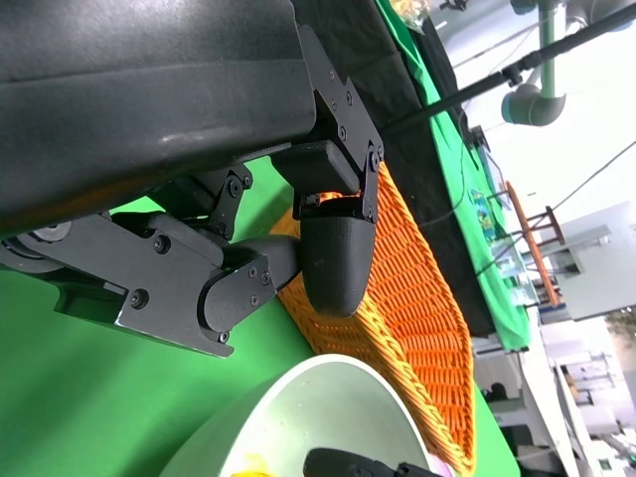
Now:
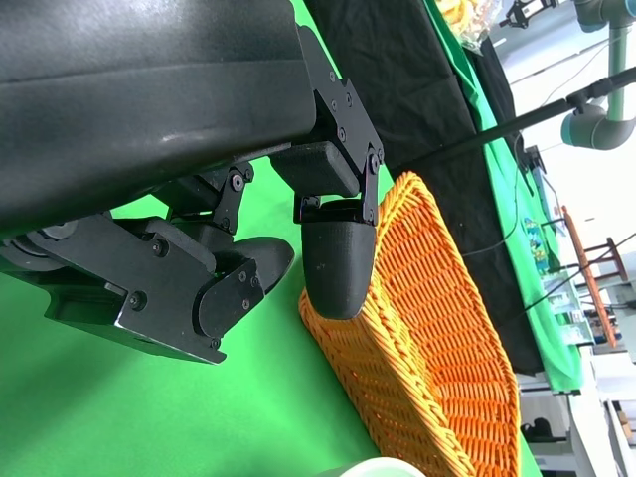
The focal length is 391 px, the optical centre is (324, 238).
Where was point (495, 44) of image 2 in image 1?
[437, 26]
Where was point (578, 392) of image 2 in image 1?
[527, 348]
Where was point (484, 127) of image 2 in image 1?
[429, 102]
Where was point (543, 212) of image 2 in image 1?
[488, 186]
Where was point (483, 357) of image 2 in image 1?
[437, 309]
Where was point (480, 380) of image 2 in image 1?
[435, 331]
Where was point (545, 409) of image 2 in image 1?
[499, 372]
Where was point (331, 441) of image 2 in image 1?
hidden
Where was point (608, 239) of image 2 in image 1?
[547, 208]
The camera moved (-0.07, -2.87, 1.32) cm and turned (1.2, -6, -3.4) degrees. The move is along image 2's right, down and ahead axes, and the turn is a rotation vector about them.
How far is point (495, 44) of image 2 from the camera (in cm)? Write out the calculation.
In image 1: (437, 26)
Lens distortion: small
Without the rotation = (437, 26) rotated by (-1.2, 6, 3.4) degrees = (494, 37)
Shift in y = 37 - 44 = -7 px, too small to triangulate
Depth ~ 133.9 cm
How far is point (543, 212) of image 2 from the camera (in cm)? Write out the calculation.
In image 1: (488, 186)
Lens distortion: small
Without the rotation = (488, 186) rotated by (-1.2, 6, 3.4) degrees = (541, 203)
Shift in y = 203 - 212 = -9 px, too small to triangulate
Depth ~ 120.3 cm
